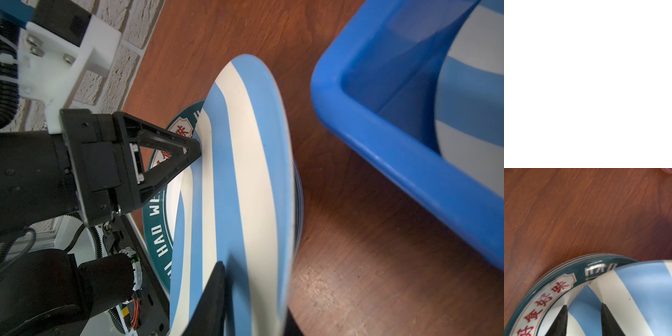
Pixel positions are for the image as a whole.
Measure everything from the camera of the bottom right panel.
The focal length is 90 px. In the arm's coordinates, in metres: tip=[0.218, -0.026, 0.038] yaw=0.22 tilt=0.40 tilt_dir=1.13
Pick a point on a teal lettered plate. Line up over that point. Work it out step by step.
Teal lettered plate: at (546, 288)
Spot straight below the gripper: (577, 293)
Offset right in the image ~ -0.034 m
Offset up in the image ~ 0.026 m
Image right, in the arm's axes = (cos(yaw), sin(yaw)) = (cos(0.22), sin(0.22)) = (0.976, 0.218)
Image up, in the arm's axes = (-sin(yaw), cos(yaw)) = (-0.218, 0.976)
Move = offset right * image right + offset up * image up = -0.034 * (0.976, 0.218) + 0.026 * (-0.218, 0.976) = (-0.039, 0.018) m
Target = tip + move = (0.218, -0.026) + (-0.039, 0.018) = (0.179, -0.008) m
Distance to move = sqrt((-0.039)**2 + 0.018**2) = 0.043 m
Lined up to begin with (within 0.02 m)? 0.043 >= 0.02, so no
